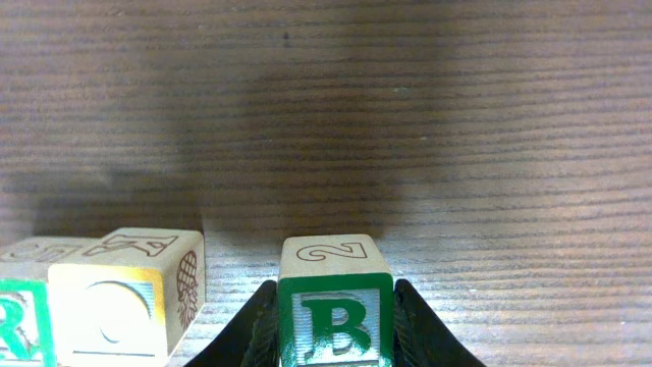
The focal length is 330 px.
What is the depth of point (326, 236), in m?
0.113
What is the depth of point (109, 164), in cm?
10.8
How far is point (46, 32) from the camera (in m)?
0.100
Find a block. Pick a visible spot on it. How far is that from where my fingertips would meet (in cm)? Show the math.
Where the fingertips would meet: at (325, 301), depth ≈ 9.5 cm
Block: at (336, 283), depth ≈ 7.8 cm
Forward = object depth − fingertip depth = 7.8 − 9.5 = -1.7 cm
Right of the fingertips ≈ 0.3 cm
Down from the fingertips ≈ -1.0 cm
Total distance = √(forward² + right² + down²) = √((-1.7)² + 0.3² + (-1.0)²) = 2.0 cm
